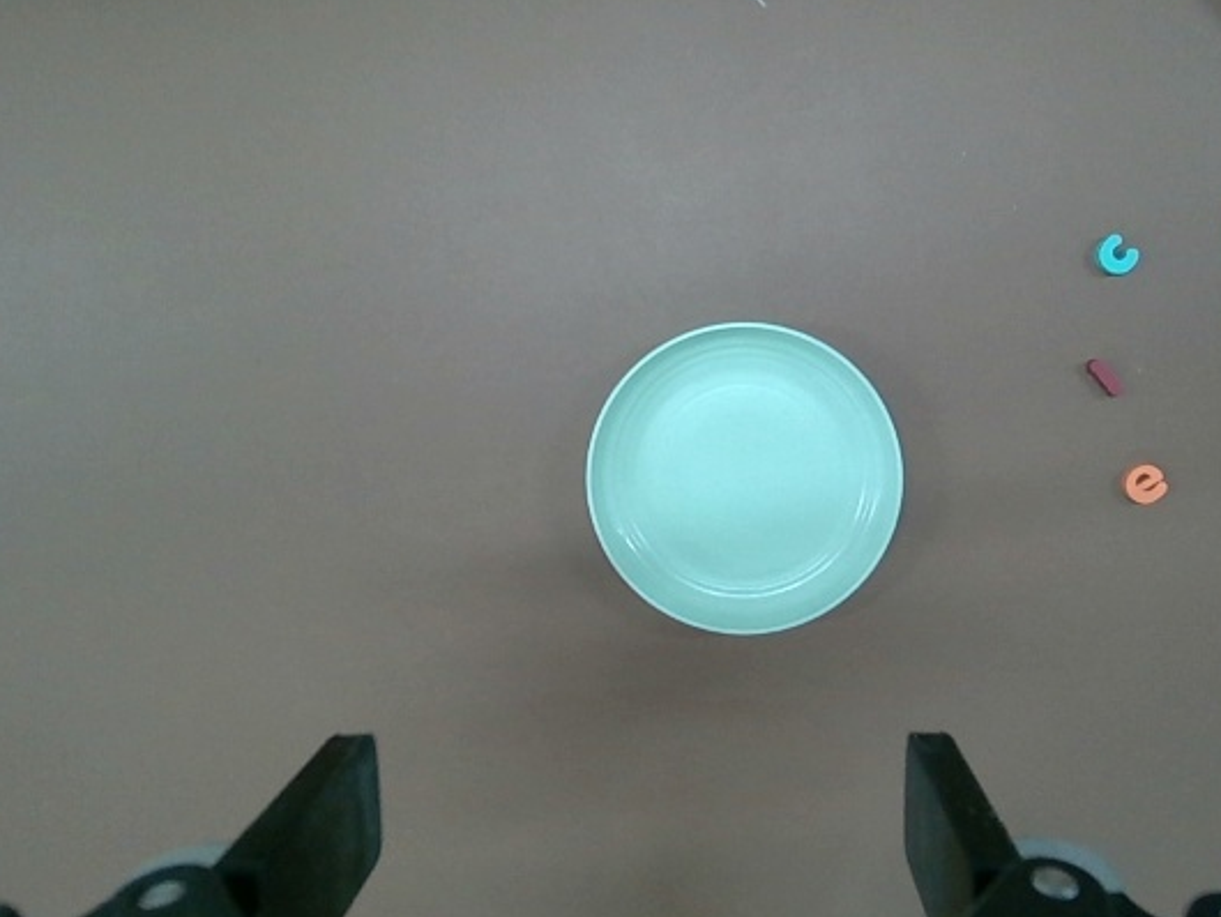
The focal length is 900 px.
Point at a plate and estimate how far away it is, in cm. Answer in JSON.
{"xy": [742, 461], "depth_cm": 57.6}
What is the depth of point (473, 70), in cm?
56.0
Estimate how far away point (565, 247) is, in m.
0.570
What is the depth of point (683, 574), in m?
0.579
